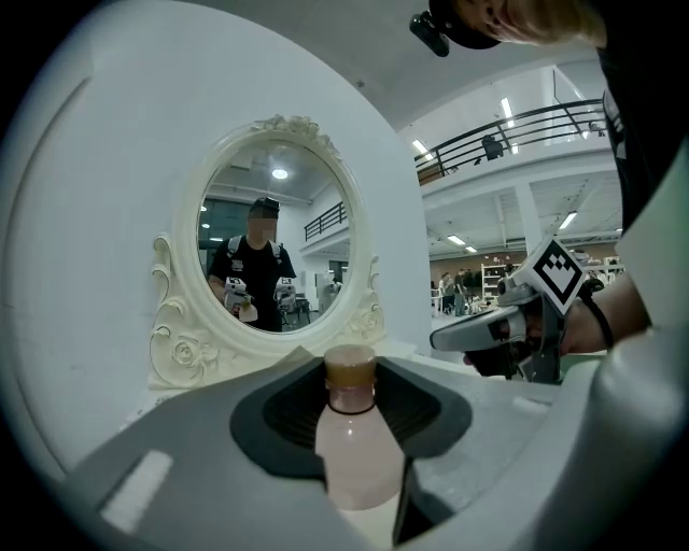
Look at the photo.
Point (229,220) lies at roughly 32 cm from the camera.
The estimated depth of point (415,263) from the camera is 83 cm.
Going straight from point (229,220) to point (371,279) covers 45 cm.
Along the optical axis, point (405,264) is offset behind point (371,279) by 20 cm.
